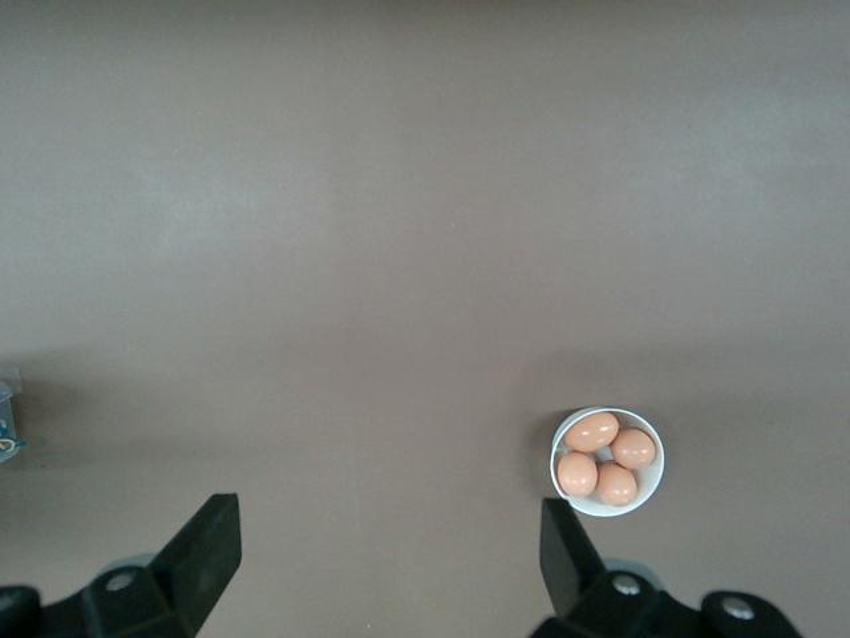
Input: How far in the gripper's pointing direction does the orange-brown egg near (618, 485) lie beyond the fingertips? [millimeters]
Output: Roughly 351 millimeters.
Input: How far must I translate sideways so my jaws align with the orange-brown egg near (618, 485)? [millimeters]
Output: 211 millimeters to the right.
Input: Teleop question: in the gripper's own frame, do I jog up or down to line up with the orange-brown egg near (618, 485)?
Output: Down.
